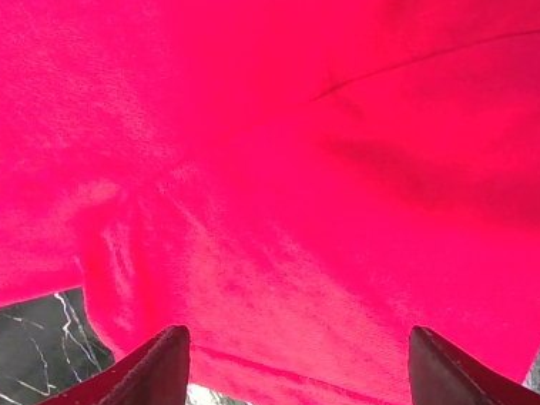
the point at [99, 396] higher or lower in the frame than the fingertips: lower
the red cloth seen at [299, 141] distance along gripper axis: 2.7 inches
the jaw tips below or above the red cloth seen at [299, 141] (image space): below
